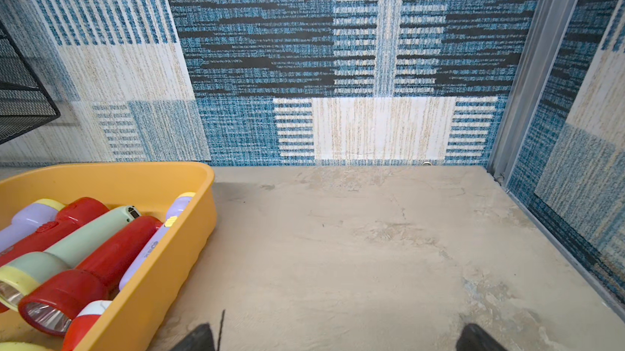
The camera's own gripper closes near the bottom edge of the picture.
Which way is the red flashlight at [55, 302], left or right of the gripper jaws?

Left.

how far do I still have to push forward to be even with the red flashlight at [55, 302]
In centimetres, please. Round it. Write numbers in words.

Eight centimetres.

